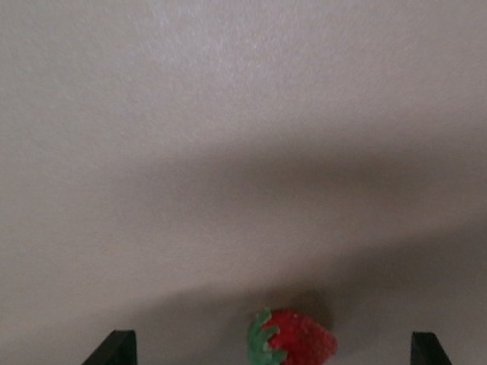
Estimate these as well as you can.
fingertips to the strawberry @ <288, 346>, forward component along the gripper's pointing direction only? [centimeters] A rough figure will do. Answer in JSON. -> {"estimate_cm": 1}
